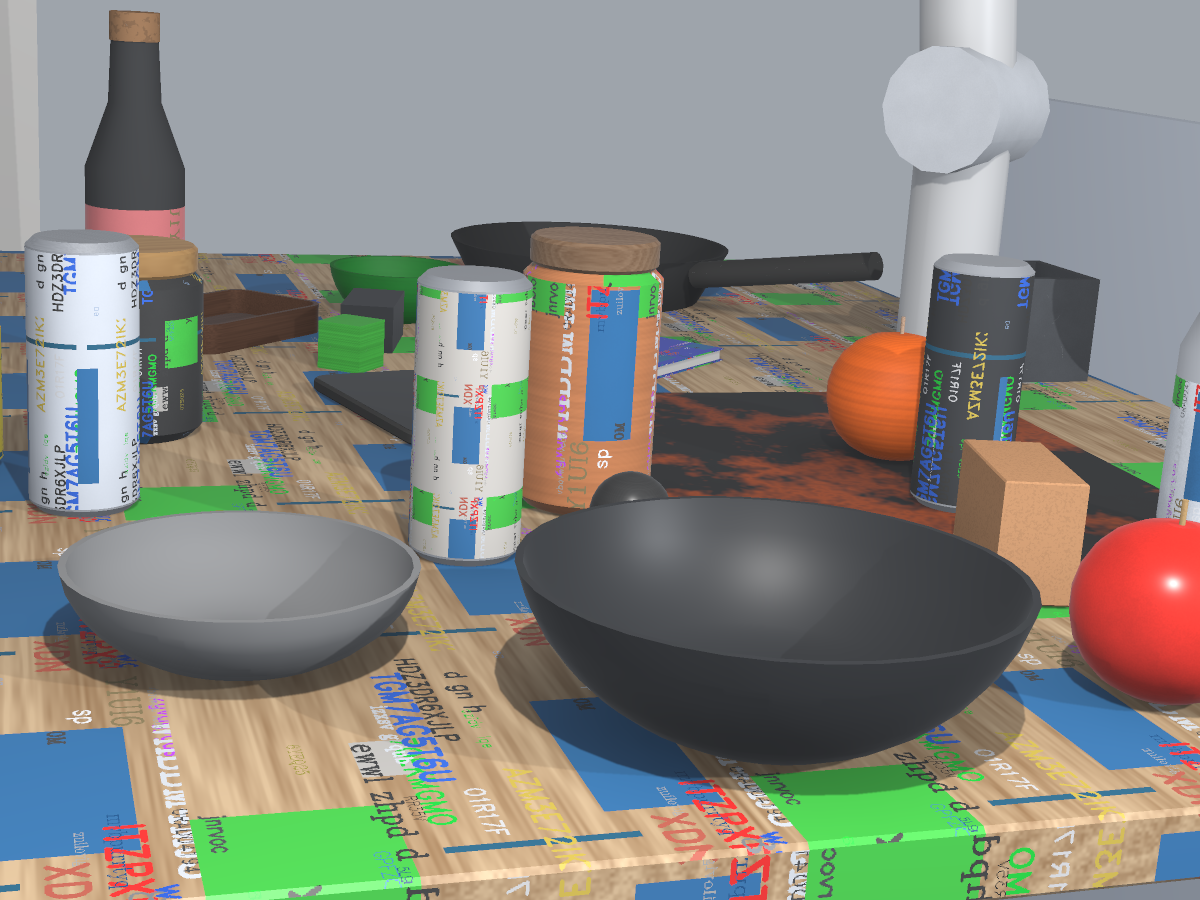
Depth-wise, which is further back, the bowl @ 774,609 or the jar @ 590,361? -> the jar
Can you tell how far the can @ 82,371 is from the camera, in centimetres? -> 88.1 centimetres
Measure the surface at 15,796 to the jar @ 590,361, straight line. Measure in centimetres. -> 40.0 centimetres
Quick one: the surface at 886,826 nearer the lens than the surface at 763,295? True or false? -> true
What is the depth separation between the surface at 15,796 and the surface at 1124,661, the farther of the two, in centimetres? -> 11.7 centimetres
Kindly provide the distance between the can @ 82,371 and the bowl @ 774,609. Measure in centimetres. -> 35.2 centimetres
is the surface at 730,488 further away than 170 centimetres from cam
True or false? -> false
